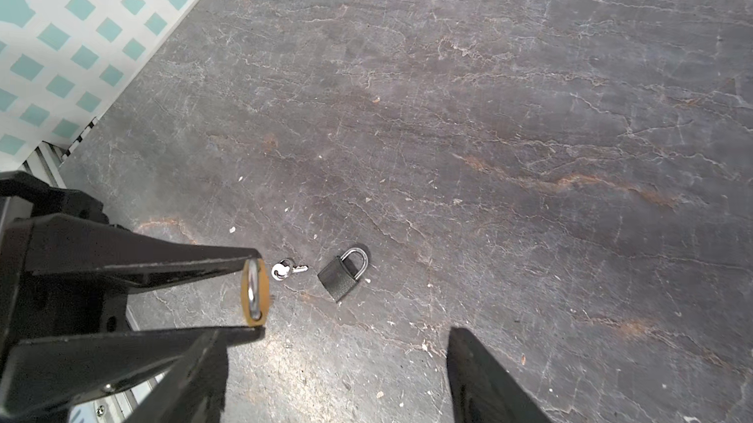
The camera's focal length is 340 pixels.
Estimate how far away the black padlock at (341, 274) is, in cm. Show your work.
Real size ≈ 5.2 cm
Edges: (325, 289), (367, 253)
Apparent size = √((367 - 325)² + (289 - 253)²) = 55 px
Depth = focal length · real size / apparent size = 340 · 5.2 / 55 = 32.1 cm
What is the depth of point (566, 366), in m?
0.26
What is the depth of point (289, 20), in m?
0.49
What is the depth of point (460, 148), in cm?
34.1
